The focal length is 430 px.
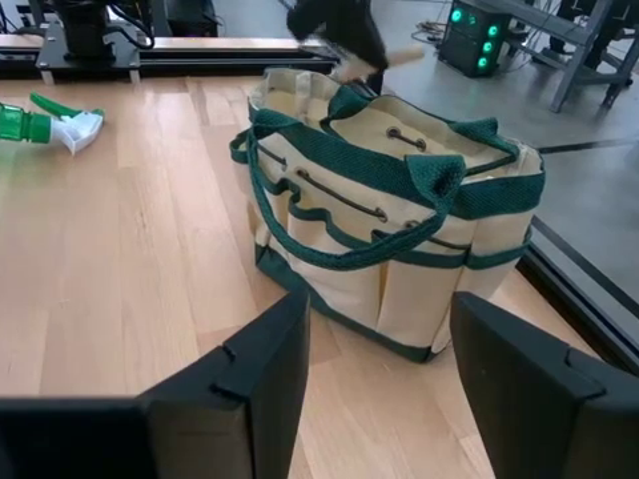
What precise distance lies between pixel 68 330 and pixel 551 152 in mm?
2727

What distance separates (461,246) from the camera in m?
0.229

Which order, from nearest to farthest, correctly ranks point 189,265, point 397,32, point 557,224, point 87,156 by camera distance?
1. point 189,265
2. point 87,156
3. point 557,224
4. point 397,32

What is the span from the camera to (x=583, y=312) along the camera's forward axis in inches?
13.51

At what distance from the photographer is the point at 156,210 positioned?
1.372 ft

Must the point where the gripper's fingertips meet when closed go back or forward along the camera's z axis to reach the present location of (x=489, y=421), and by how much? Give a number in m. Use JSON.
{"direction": "back", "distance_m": 0.025}

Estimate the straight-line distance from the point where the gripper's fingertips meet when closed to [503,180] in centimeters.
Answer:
13.3

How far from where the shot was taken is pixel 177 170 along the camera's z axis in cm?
47.4

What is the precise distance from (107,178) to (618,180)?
2635 mm

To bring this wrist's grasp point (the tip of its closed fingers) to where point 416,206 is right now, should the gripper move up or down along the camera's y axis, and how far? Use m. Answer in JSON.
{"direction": "up", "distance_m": 0.036}

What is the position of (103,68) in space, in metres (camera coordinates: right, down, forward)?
(-0.297, -0.236, 0.613)

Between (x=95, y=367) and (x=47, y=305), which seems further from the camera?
(x=47, y=305)

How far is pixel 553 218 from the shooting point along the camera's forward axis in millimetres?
1943

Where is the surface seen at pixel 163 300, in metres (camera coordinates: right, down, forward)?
(-0.118, 0.046, 0.335)

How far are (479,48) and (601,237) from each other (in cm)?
190.7

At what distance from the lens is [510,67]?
3.538 meters

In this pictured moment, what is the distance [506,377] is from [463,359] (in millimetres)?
19

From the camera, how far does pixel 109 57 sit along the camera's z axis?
2.070 feet

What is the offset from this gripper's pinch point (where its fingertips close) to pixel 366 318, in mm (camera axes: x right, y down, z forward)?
(16, 36, 191)

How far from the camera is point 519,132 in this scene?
103.09 inches

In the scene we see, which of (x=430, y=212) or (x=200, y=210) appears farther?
(x=200, y=210)

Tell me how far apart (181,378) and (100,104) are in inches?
23.85

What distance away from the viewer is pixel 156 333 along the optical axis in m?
0.313

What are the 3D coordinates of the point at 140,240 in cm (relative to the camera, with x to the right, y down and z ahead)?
(-15.5, 0.1, 38.5)

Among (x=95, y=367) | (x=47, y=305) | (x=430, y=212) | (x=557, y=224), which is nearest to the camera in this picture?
(x=430, y=212)

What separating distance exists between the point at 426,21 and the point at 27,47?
366.7 cm

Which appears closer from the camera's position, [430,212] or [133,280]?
[430,212]
